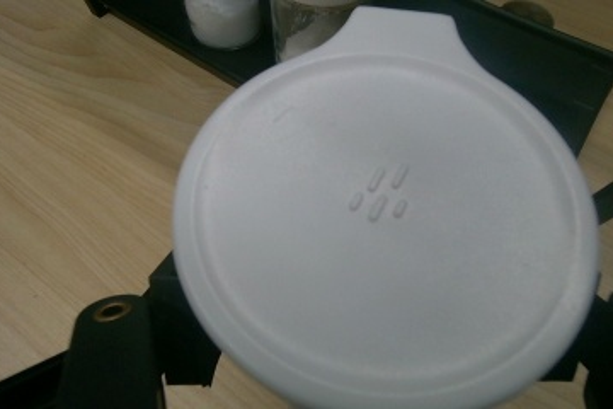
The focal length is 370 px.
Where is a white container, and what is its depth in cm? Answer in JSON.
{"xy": [222, 19], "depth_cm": 27.3}
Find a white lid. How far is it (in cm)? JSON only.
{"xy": [385, 225], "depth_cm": 6.4}
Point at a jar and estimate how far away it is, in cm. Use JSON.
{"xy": [307, 21], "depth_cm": 21.8}
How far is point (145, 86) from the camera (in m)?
0.292
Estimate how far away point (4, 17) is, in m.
0.319
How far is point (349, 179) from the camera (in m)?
0.068
